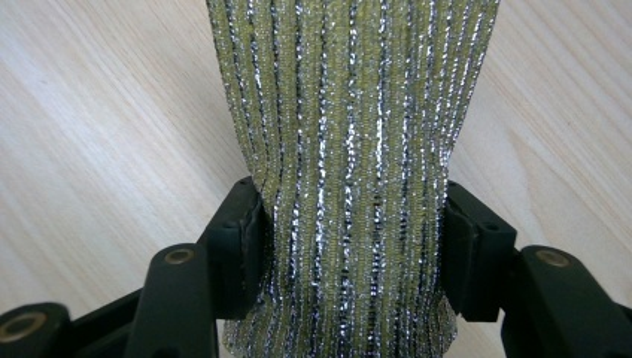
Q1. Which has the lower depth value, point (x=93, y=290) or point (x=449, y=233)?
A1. That's point (x=449, y=233).

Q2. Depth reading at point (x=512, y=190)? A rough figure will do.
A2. It's about 14 cm away.

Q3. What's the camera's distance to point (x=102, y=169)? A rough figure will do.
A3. Roughly 13 cm from the viewpoint.

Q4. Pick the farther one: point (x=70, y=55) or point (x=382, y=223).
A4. The farther one is point (x=70, y=55).

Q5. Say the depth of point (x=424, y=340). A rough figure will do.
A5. Close to 8 cm.

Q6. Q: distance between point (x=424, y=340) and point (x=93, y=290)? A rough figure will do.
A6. Approximately 13 cm.

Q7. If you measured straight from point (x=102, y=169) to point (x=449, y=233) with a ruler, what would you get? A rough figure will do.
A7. Best guess: 13 cm.

